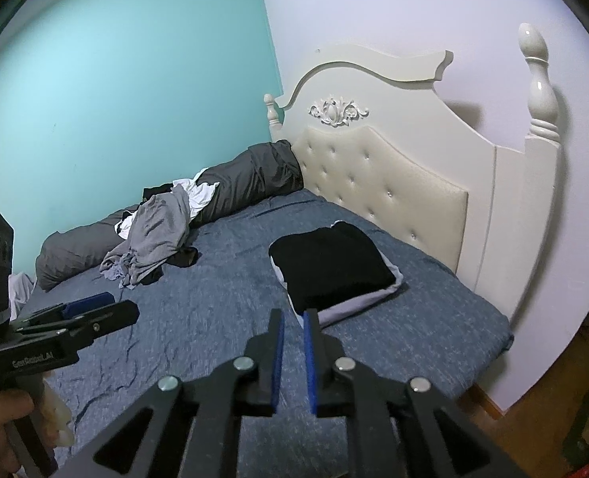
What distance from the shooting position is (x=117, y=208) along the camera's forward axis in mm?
1212

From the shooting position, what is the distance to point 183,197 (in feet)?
3.711

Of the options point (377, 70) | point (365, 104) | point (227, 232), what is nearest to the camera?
point (377, 70)

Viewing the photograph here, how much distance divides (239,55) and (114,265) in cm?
135.0

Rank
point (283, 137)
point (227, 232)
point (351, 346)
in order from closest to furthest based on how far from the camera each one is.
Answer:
point (351, 346), point (227, 232), point (283, 137)

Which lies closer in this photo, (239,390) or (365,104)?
(239,390)

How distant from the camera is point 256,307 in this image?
1.962 feet

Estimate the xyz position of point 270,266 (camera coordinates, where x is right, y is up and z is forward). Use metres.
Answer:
(-0.074, -0.086, 0.755)

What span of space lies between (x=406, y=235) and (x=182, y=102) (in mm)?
1336

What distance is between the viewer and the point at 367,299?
0.476 metres

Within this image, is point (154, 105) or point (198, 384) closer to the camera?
point (198, 384)

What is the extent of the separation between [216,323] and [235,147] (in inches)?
44.00

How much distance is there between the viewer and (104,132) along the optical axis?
1.011 m

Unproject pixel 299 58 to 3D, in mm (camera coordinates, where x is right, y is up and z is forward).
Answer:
(26, 902, 976)

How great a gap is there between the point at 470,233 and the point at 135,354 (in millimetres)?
883

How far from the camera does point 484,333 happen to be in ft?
1.081

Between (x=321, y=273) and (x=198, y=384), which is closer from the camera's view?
(x=198, y=384)

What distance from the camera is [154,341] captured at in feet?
1.779

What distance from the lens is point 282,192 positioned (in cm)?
120.5

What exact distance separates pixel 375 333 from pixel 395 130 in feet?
1.604

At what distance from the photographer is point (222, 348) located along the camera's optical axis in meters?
0.499

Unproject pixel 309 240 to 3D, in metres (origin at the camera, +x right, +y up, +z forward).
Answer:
(0.041, -0.005, 0.641)

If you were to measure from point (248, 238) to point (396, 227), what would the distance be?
0.555 metres
